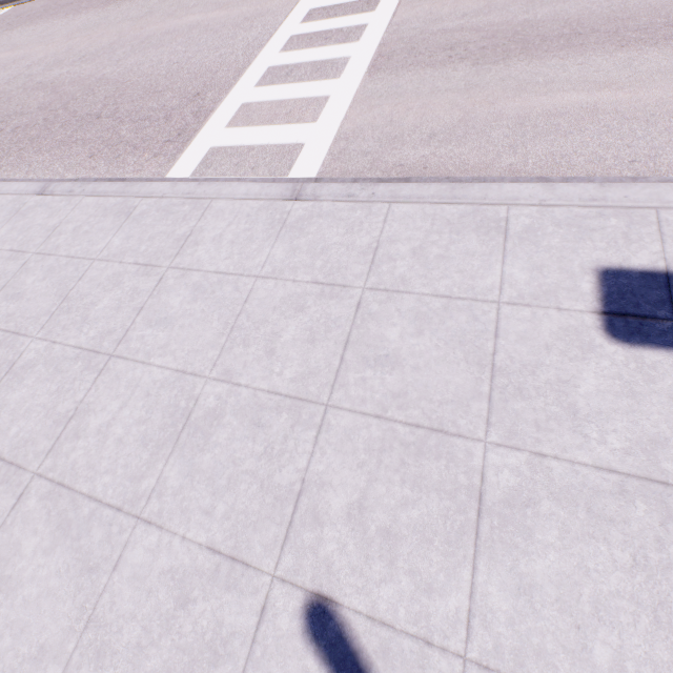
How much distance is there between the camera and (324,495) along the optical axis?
2.51 meters

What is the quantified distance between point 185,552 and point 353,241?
3.23 metres

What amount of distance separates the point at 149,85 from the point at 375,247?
8.47m

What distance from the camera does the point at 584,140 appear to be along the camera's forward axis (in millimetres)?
4137

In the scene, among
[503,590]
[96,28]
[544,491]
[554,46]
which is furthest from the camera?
[96,28]

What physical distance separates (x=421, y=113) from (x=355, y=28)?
12.8 feet

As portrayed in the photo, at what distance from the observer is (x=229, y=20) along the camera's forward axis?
9344 millimetres

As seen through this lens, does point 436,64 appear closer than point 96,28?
Yes

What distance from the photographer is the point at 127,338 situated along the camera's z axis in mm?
3758

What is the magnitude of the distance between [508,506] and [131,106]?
10311mm

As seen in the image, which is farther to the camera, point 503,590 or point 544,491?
point 544,491

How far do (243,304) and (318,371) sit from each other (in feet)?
4.03

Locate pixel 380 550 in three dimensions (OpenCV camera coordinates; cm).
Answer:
(29, 144, 227)

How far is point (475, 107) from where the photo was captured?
16.2 feet

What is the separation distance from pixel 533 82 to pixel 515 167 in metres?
1.95

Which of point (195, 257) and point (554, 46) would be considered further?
point (554, 46)

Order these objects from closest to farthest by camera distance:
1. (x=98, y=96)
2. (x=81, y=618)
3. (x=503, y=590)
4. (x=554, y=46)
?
(x=503, y=590) < (x=81, y=618) < (x=554, y=46) < (x=98, y=96)

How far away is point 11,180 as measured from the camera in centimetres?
700

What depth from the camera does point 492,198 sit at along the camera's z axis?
142 inches

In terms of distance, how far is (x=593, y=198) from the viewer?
331 cm

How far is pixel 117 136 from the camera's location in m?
7.13

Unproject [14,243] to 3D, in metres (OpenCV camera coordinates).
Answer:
(-5.09, -1.47, 5.32)

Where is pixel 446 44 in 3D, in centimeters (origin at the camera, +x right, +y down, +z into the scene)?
(198, -525, 606)
